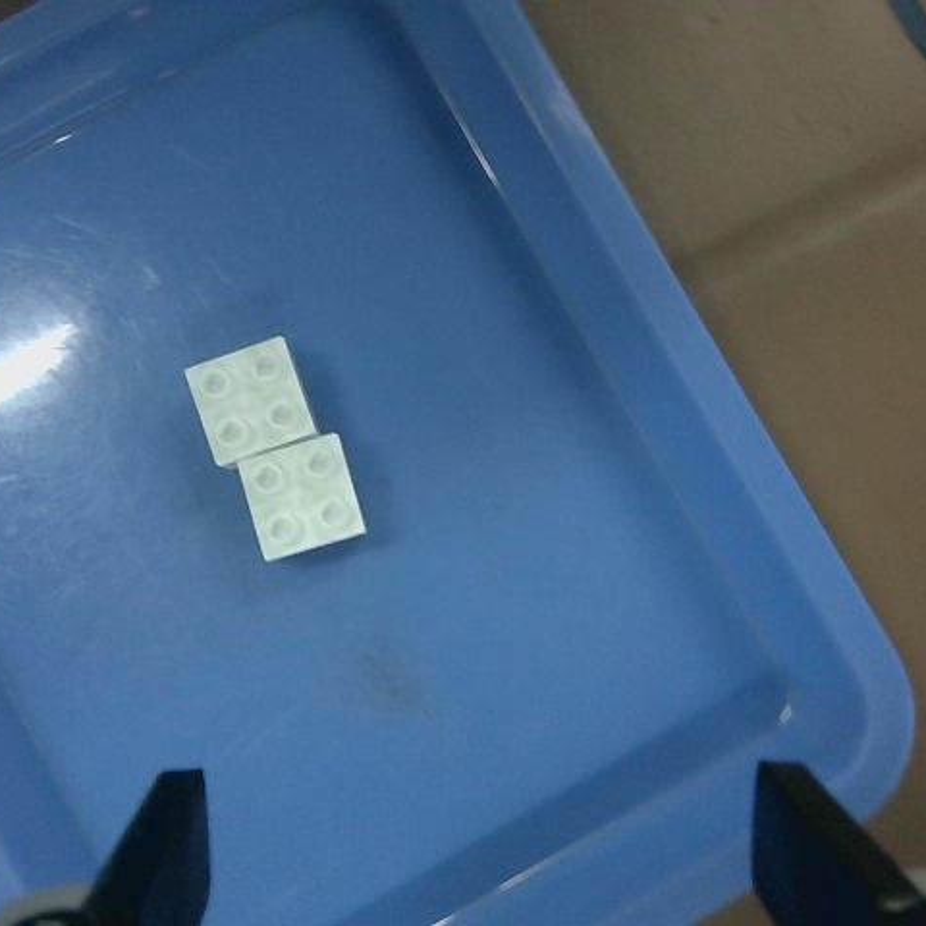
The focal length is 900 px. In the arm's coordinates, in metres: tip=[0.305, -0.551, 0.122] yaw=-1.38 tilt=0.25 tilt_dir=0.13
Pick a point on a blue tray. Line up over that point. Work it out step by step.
Blue tray: pixel (496, 708)
Spot straight below the gripper: (443, 698)
Error right in the picture ≈ 0.017 m
Error up in the picture ≈ -0.003 m
Picture right, in the arm's axes = (cos(yaw), sin(yaw)) = (cos(-1.38), sin(-1.38)) = (0.190, -0.982)
Picture up, in the arm's axes = (-sin(yaw), cos(yaw)) = (0.982, 0.190)
Move = error right * picture right + error up * picture up = 0.017 * (0.190, -0.982) + (-0.003) * (0.982, 0.190) = (0.000, -0.017) m
Goal = tip + move = (0.305, -0.551) + (0.000, -0.017) = (0.305, -0.568) m
Length of the move = sqrt(0.000^2 + (-0.017)^2) = 0.017 m
Lined up before the move (within 0.02 m)? 0.017 < 0.02, so yes
